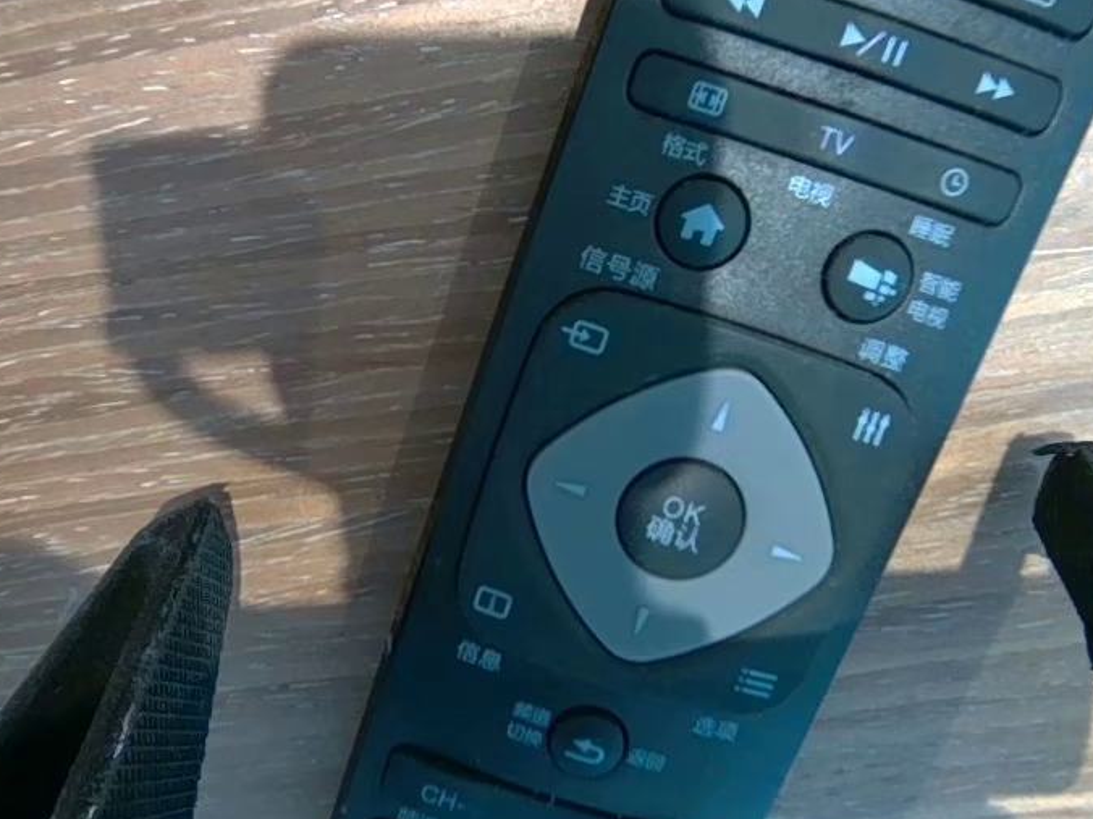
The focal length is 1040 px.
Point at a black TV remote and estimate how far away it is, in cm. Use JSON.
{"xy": [854, 57], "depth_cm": 9.9}
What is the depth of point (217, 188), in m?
0.127
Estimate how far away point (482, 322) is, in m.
0.129
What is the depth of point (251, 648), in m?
0.146
